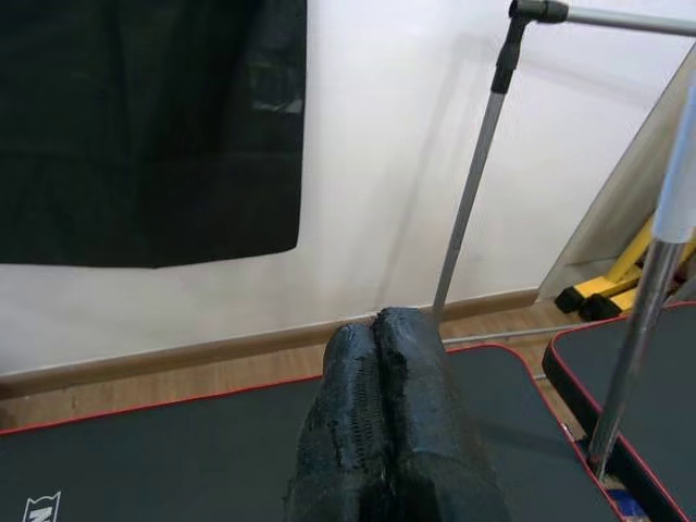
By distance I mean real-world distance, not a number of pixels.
Prompt: How much distance lies between point (653, 447) and point (66, 388), point to point? No need to be exact.
Response: 99 cm

Prompt: what depth is point (66, 388) at
No need to be exact.
Response: 87 cm

Prompt: Guess how far point (399, 374) is from the lens. No need to be exact.
Response: 7 cm

Prompt: How much further from the camera does point (653, 447) appear to be than point (198, 489)? No need to be exact.
Response: 12 cm

Prompt: Compute the depth of point (123, 502) in camera coordinates. No need to be exact.
Response: 35 cm

Prompt: Please compare point (255, 232) and point (193, 78) and say which is nearer to the camera.
Response: Point (193, 78)

